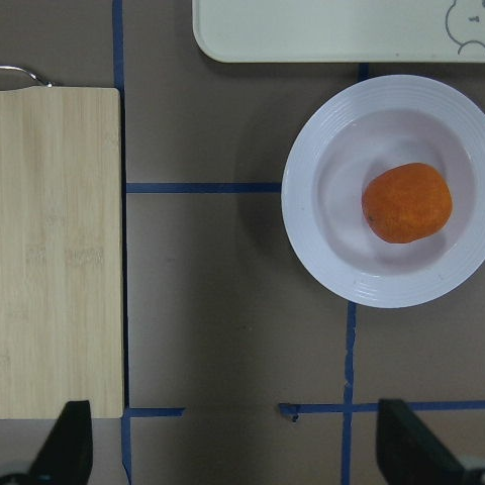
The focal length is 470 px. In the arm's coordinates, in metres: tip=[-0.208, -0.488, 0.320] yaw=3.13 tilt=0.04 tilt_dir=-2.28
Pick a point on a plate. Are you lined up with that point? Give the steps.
Plate: pixel (389, 121)
Going straight down, the gripper lands at: (199, 275)
Error right in the picture ≈ 0.184 m
Error up in the picture ≈ 0.148 m
Picture right, in the arm's axes = (cos(yaw), sin(yaw)) = (cos(3.13), sin(3.13)) = (-1.000, 0.012)
Picture up, in the arm's axes = (-sin(yaw), cos(yaw)) = (-0.012, -1.000)
Move = error right * picture right + error up * picture up = 0.184 * (-1.000, 0.012) + 0.148 * (-0.012, -1.000) = (-0.186, -0.146) m
New position = tip + move = (-0.208, -0.488) + (-0.186, -0.146) = (-0.394, -0.634) m
Length of the move = sqrt((-0.186)^2 + (-0.146)^2) = 0.236 m
Lined up (within 0.02 m)? 0.236 >= 0.02, so no
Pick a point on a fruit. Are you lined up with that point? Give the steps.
Fruit: pixel (407, 204)
Going straight down, the gripper lands at: (199, 275)
Error right in the picture ≈ 0.181 m
Error up in the picture ≈ 0.069 m
Picture right, in the arm's axes = (cos(yaw), sin(yaw)) = (cos(3.13), sin(3.13)) = (-1.000, 0.012)
Picture up, in the arm's axes = (-sin(yaw), cos(yaw)) = (-0.012, -1.000)
Move = error right * picture right + error up * picture up = 0.181 * (-1.000, 0.012) + 0.069 * (-0.012, -1.000) = (-0.182, -0.067) m
New position = tip + move = (-0.208, -0.488) + (-0.182, -0.067) = (-0.390, -0.555) m
Length of the move = sqrt((-0.182)^2 + (-0.067)^2) = 0.194 m
Lined up (within 0.02 m)? 0.194 >= 0.02, so no
